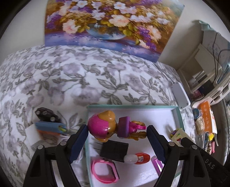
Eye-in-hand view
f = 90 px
<question>Report the depth value at the black toy car seen at x=46, y=114. Measure in inches. Format: JSON</question>
<answer>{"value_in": 5.6}</answer>
<question>How far away from the viewer does the red-and-white bottle seen at x=138, y=157 sit? Measure in inches. Format: JSON</question>
<answer>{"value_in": 5.7}</answer>
<question>please estimate depth for the teal-rimmed white tray seen at x=129, y=107
Measure in inches. Format: JSON</question>
<answer>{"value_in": 8.3}</answer>
<question>Please tell me the depth of the floral cloth seen at x=71, y=69 as seen from the camera. Measure in inches. Format: JSON</question>
<answer>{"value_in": 9.4}</answer>
<question>Okay, how far behind the spot at pixel x=89, y=107 does the spot at pixel x=166, y=73 sit? Measure in inches. Format: JSON</question>
<answer>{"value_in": 8.1}</answer>
<question>How far is the black charger seen at x=114, y=149 from where the picture was taken? Measure in inches. Format: JSON</question>
<answer>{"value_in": 6.0}</answer>
<question>Camera-to-spot at pixel x=96, y=160 range? Measure in inches. Format: JSON</question>
<answer>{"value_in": 5.8}</answer>
<question>Judge whether the spot at pixel x=100, y=54 lies more than 5.8 inches away from the camera. Format: JSON</question>
<answer>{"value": true}</answer>
